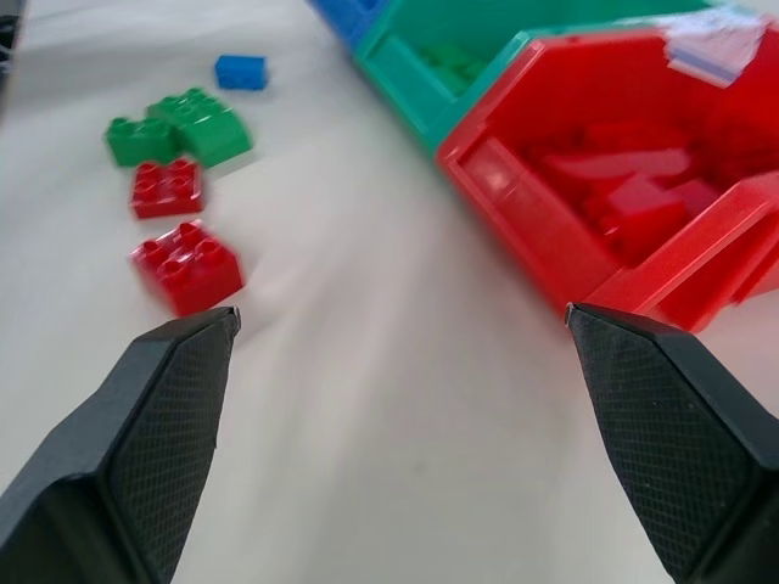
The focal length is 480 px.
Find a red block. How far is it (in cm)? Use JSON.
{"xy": [188, 268], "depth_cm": 18.3}
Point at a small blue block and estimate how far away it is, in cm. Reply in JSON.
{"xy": [239, 72], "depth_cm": 31.3}
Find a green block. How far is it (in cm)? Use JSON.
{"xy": [209, 130], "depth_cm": 26.1}
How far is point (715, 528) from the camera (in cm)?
6.1
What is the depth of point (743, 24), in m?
0.225
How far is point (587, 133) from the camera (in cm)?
22.4
